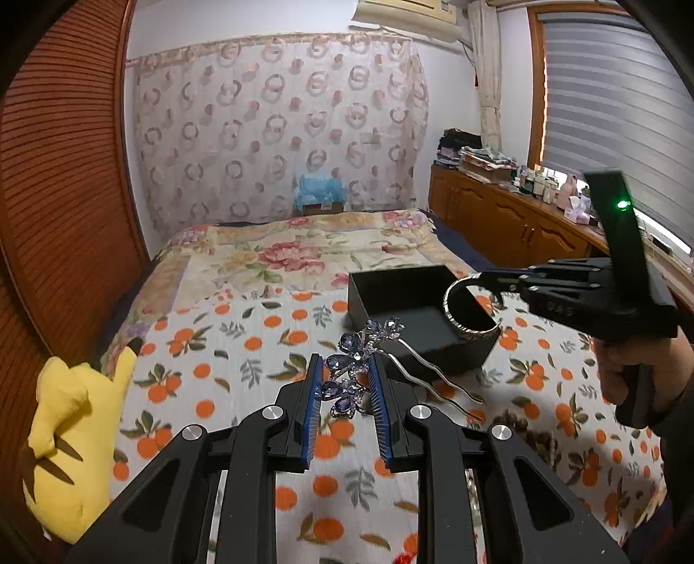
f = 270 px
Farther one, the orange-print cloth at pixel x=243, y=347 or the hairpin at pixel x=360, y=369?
orange-print cloth
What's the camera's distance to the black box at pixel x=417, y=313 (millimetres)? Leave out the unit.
337
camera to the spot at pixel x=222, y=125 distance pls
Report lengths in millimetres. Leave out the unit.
1483
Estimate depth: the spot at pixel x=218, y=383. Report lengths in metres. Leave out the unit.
0.239
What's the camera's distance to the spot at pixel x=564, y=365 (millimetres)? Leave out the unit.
255
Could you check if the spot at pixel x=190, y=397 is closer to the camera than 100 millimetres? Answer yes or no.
no
